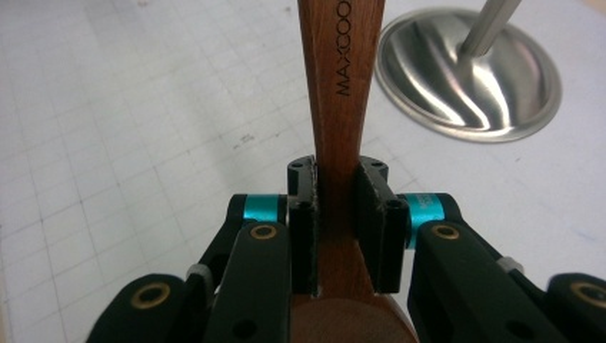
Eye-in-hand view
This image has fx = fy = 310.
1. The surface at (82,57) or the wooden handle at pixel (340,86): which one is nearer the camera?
wooden handle at pixel (340,86)
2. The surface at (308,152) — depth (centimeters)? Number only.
21.4
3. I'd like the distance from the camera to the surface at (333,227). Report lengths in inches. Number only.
3.7
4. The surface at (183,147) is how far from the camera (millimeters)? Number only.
215
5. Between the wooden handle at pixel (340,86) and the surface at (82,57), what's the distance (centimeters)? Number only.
27.3
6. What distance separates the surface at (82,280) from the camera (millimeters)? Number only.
174
